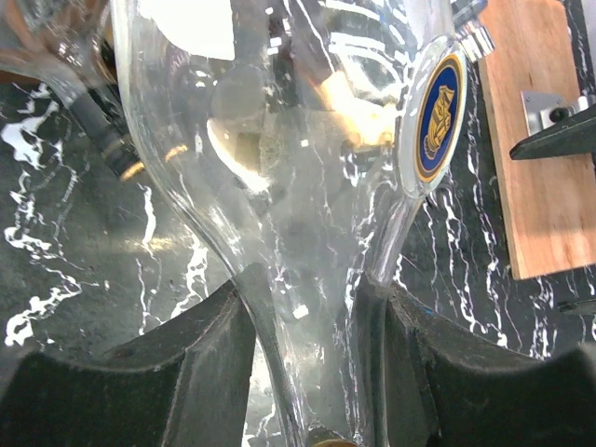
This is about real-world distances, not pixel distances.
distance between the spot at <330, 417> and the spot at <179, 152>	77mm.
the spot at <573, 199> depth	597mm.
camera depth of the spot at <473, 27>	342mm.
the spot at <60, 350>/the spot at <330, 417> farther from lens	The spot at <60, 350>.
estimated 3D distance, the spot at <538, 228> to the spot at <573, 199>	101mm.
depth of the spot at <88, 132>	214mm.
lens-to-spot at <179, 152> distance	86mm.
